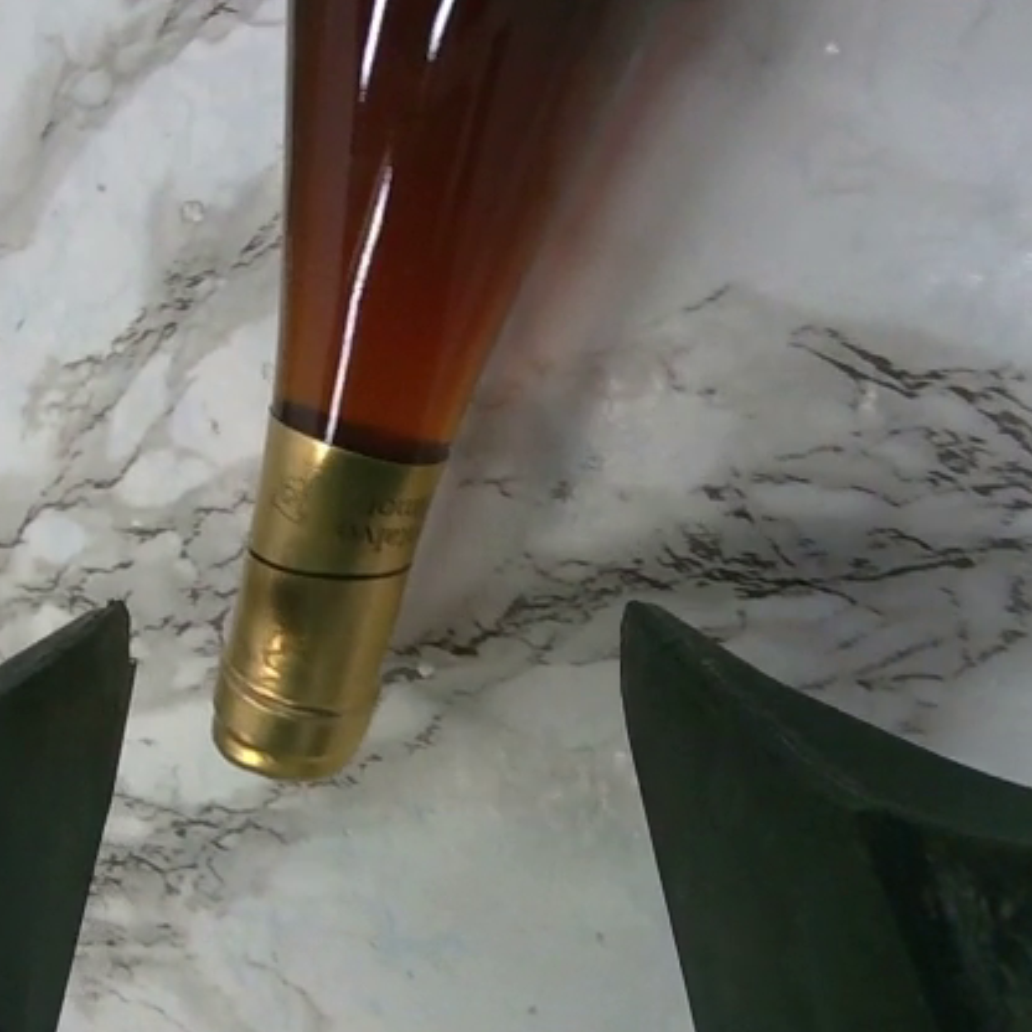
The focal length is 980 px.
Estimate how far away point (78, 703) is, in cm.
12.7
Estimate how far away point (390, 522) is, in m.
0.15
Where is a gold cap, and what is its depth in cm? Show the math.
Position in the image: (338, 517)
Edges: (242, 591), (391, 630)
Size in the image = sqrt((391 - 242)^2 + (630 - 591)^2) = 154 px
Physical size ≈ 2.5 cm
Distance from the camera = focal length * physical size / size in the image = 980 * 2.5 / 154 = 15.9 cm
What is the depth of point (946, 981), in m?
0.06
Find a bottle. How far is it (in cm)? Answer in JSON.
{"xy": [465, 33], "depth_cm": 12.2}
